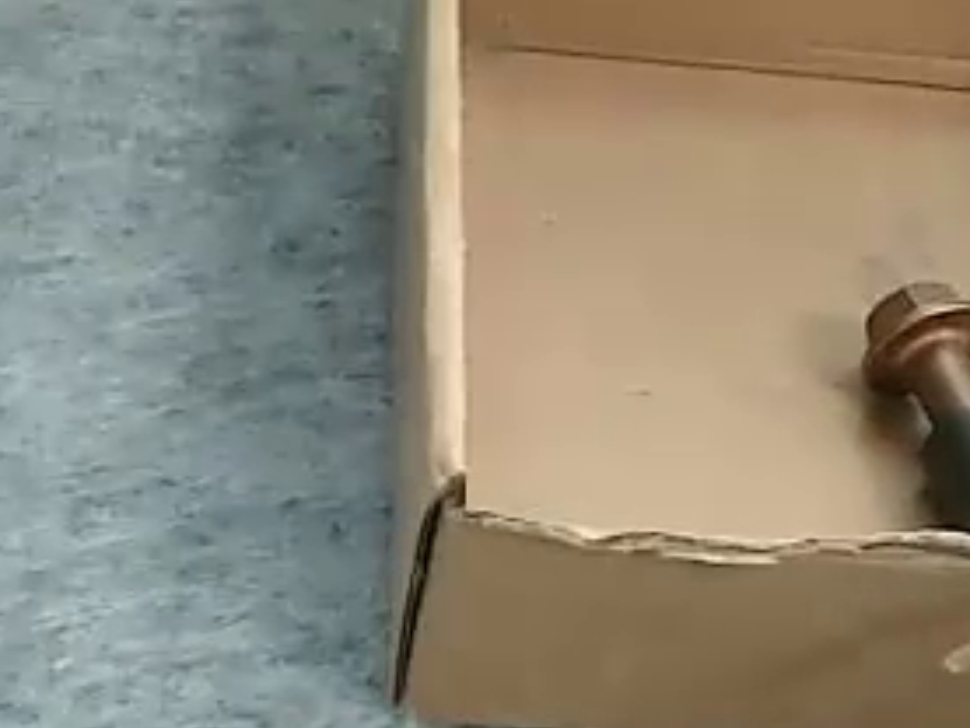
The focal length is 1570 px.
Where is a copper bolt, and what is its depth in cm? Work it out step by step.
Pixel: (922, 327)
Endpoints: (926, 281), (926, 407)
Apparent size = 407 - 281 = 126 px
Actual size: about 2.0 cm
Depth = focal length * actual size / apparent size = 1570 * 2.0 / 126 = 24.9 cm
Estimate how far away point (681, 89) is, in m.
0.303
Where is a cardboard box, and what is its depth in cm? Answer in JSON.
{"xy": [744, 78], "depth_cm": 30.7}
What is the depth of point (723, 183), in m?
0.289
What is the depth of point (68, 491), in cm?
23.7
